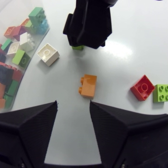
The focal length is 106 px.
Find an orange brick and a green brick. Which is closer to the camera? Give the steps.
Orange brick: at (88, 86), depth ≈ 15.7 cm
Green brick: at (161, 94), depth ≈ 13.6 cm
Comparison: 13.6 < 15.7
Closer: green brick
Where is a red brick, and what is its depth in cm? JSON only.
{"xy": [143, 88], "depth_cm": 15.1}
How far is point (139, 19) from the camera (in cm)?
21.0
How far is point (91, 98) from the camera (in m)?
0.176
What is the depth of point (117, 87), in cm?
17.4
